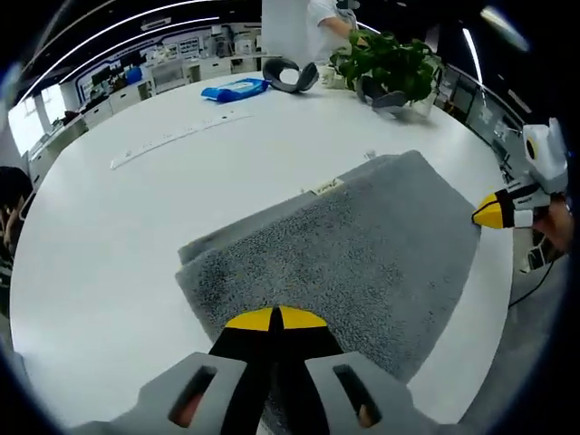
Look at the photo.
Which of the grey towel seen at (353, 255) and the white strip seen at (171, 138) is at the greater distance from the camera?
the white strip
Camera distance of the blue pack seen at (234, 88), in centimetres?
roughly 40.5 cm
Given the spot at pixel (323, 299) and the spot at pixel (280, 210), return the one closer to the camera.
the spot at pixel (323, 299)
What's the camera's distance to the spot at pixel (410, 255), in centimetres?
roughly 13.9 cm
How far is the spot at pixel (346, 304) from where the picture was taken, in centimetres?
roughly 11.3 cm
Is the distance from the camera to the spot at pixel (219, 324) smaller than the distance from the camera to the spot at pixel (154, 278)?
yes
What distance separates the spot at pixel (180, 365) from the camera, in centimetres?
roughly 4.7 cm
